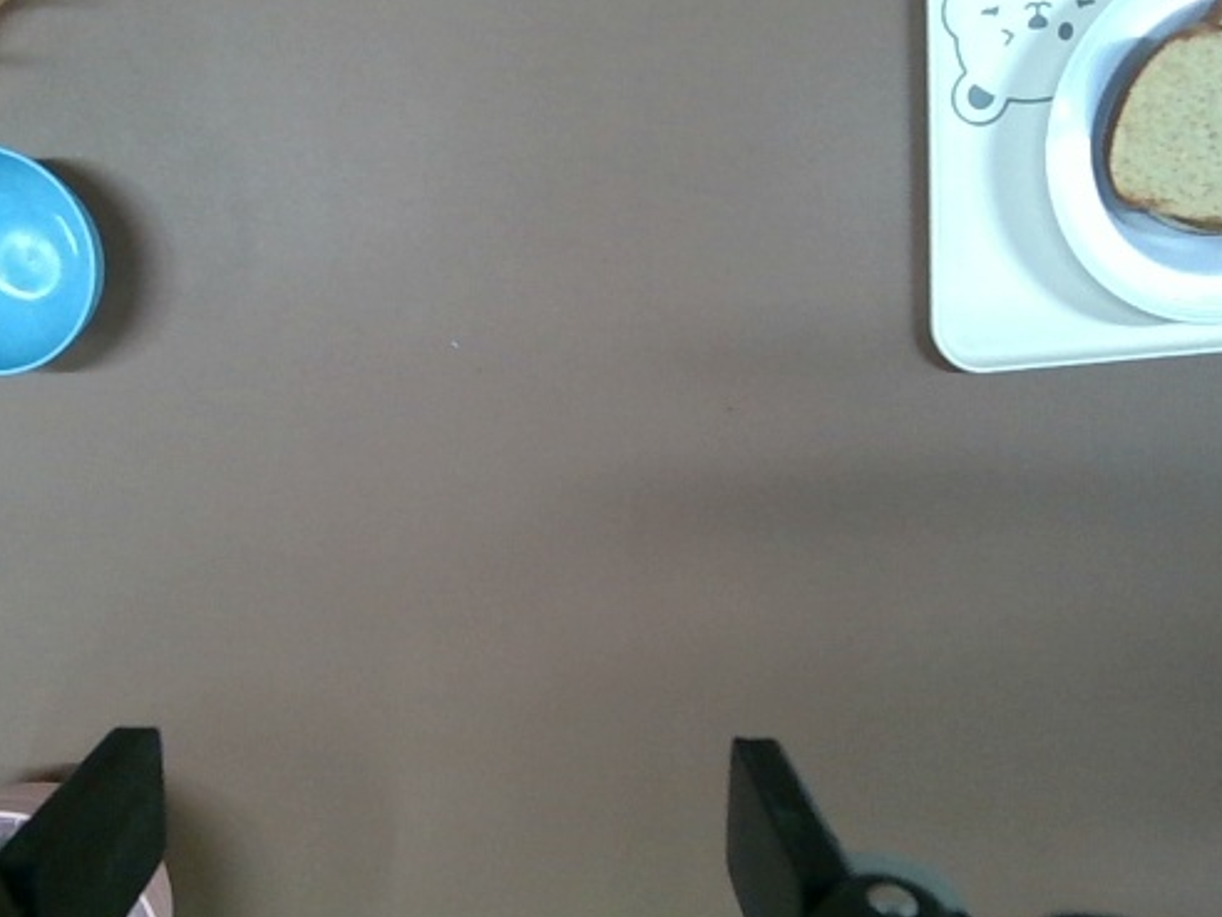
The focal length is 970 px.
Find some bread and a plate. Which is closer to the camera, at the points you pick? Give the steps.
Bread: pixel (1205, 127), depth: about 54.3 cm
Plate: pixel (1173, 272), depth: about 60.9 cm
Compare the depths: 54.3 < 60.9
Closer: bread
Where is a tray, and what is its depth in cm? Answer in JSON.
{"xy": [1017, 304], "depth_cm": 61.5}
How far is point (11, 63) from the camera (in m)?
0.599
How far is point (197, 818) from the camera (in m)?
0.687
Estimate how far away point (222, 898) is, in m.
0.698
